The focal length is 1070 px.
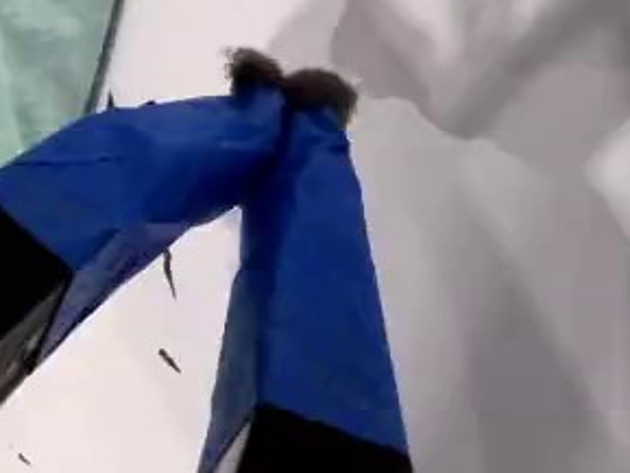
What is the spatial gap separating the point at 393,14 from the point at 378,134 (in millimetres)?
21

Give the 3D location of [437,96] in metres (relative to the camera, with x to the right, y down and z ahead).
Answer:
(0.019, -0.022, 0.170)

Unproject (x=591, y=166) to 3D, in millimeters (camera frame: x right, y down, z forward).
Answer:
(40, -10, 157)

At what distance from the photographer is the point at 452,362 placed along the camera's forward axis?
0.186m

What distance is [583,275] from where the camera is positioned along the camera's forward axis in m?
0.164

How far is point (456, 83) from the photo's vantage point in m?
0.167

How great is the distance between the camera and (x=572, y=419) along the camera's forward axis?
0.173 meters

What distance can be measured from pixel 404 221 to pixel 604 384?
41 mm

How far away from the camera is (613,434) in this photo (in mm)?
169

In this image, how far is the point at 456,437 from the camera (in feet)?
0.623

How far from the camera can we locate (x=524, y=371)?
0.176 metres

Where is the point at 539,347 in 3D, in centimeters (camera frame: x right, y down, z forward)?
(3.6, 1.8, 17.3)

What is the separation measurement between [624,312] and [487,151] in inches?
1.24

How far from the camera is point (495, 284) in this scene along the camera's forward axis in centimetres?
17.4

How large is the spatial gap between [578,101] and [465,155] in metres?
0.022

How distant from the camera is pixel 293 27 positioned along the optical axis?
0.606 ft
